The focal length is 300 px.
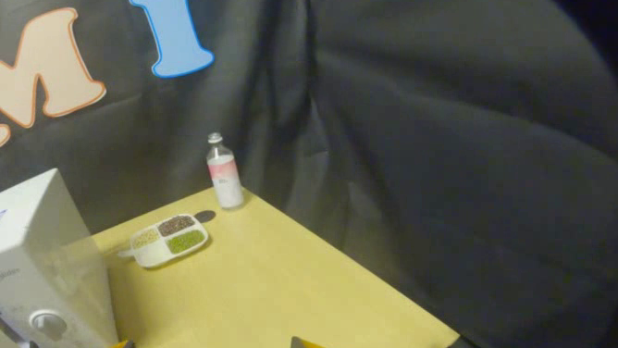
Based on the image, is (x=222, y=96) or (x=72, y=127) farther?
(x=222, y=96)

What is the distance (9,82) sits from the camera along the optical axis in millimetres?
361

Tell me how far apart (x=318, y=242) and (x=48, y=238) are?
412mm

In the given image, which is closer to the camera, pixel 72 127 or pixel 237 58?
pixel 72 127

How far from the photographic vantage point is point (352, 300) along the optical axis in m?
0.368

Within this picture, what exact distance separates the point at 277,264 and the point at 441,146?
0.485 meters

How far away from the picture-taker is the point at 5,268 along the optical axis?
14.6 cm

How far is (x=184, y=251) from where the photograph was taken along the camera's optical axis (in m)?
0.485

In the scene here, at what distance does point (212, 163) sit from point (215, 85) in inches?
10.10

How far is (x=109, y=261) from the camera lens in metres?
0.471

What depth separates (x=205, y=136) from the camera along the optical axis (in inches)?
27.76

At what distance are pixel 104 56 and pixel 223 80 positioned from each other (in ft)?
0.989

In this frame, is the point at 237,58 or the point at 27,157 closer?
the point at 27,157

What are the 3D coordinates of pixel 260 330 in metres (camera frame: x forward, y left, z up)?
(0.325, 0.050, -0.226)

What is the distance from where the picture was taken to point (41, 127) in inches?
17.36

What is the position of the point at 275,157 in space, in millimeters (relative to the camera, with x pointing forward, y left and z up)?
(842, 95, 52)

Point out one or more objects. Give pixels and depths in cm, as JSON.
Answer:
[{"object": "microwave", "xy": [23, 253], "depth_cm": 16.0}, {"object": "table", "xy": [263, 290], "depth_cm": 39.8}, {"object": "small bottle", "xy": [223, 170], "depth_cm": 59.0}]

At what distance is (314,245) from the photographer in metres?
0.491
